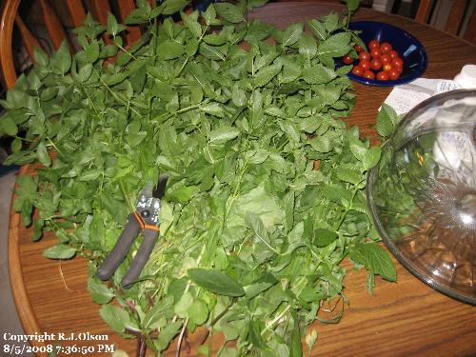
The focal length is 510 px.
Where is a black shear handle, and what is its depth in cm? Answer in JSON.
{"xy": [119, 248], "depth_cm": 76.7}
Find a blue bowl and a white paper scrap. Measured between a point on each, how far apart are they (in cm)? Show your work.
Blue bowl: at (399, 45), depth ≈ 122.1 cm
White paper scrap: at (405, 99), depth ≈ 105.8 cm
Difference across the image ≈ 16.0 cm
Depth difference = 122.1 - 105.8 = 16.3 cm
Total distance = √(difference across the image² + depth difference²) = √(16.0² + 16.3²) = 22.8 cm
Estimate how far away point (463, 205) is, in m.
0.855
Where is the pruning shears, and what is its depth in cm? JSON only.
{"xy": [131, 232], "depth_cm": 77.9}
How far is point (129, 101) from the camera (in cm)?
84.8
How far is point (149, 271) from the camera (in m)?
0.771
